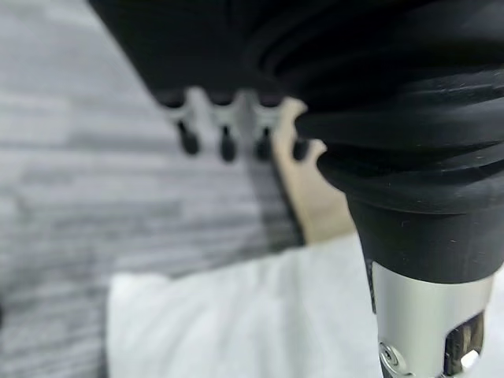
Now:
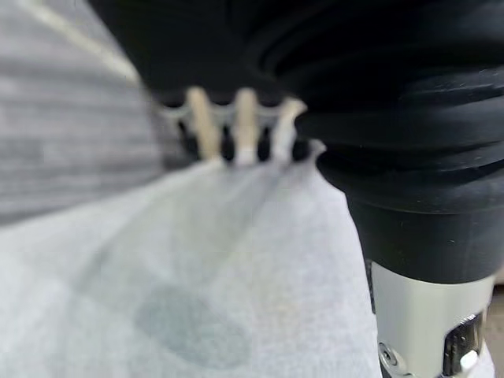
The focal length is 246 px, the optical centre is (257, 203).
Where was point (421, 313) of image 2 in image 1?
on the gripper
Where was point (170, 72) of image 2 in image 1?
on the gripper
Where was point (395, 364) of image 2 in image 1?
on the gripper
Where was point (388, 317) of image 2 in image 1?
on the gripper
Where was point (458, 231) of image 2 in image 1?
on the gripper
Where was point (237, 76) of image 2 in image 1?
on the gripper
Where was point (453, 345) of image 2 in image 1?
on the gripper
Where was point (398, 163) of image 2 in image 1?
on the gripper
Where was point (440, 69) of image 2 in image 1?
on the gripper
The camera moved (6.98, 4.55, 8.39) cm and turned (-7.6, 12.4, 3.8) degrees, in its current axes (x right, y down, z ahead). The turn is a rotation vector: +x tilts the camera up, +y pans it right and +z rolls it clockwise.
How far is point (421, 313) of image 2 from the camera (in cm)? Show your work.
In image 1: it moves with the camera, so can't triangulate
Depth ≈ 7.3 cm
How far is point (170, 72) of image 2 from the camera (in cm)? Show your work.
In image 1: it moves with the camera, so can't triangulate
Depth ≈ 8.0 cm
